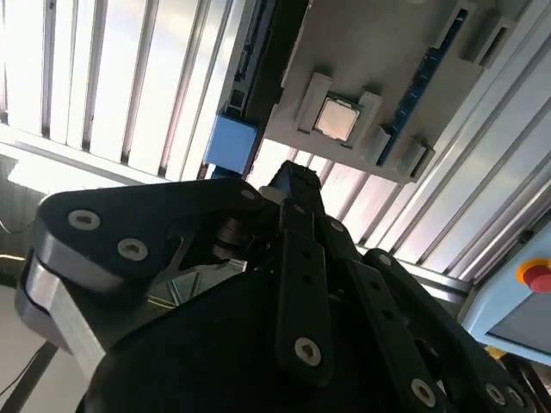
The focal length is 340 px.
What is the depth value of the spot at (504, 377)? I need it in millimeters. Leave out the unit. 87
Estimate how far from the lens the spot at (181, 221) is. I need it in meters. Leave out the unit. 0.091
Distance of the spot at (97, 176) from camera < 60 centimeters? Yes
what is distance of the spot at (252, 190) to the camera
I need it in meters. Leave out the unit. 0.117
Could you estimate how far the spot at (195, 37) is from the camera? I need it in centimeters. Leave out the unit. 29.4
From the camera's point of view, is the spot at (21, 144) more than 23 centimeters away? Yes
